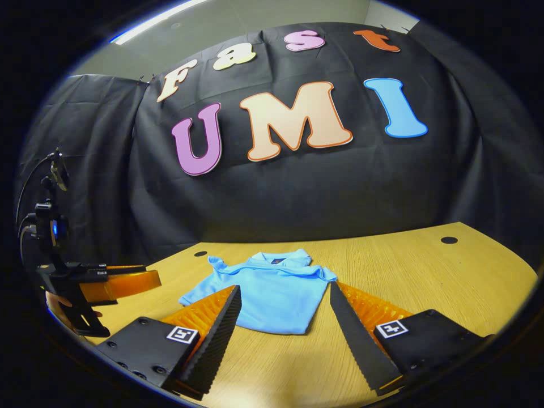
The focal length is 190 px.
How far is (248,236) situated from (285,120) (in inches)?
20.04

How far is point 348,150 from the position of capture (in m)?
0.522

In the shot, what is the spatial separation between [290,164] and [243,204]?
240 millimetres

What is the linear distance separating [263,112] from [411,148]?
53.9 cm

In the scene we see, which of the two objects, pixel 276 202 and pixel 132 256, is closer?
pixel 276 202

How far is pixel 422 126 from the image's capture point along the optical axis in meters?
0.414

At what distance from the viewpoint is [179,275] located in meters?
0.487

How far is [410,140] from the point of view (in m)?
0.442

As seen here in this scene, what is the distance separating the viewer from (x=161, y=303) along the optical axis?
32.3 centimetres

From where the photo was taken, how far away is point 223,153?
655mm

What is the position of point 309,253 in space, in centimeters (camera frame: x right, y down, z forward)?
(10.9, 16.6, 51.5)

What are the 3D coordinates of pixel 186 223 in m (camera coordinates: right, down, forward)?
(-0.391, 0.098, 0.760)

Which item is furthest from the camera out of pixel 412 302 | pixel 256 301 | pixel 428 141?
pixel 428 141

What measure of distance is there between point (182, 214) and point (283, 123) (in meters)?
0.605

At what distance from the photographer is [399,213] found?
1.640 feet

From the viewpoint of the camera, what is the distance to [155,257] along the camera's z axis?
0.842m

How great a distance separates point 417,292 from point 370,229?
35.4 centimetres

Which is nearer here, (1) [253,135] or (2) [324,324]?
(2) [324,324]

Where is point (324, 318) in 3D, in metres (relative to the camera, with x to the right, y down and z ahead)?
(0.081, 0.210, 0.229)

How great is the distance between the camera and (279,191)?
61.8cm

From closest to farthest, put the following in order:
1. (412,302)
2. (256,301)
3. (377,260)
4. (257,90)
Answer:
(412,302)
(256,301)
(377,260)
(257,90)

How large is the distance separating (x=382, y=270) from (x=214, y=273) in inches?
16.99

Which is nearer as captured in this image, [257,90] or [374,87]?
[374,87]
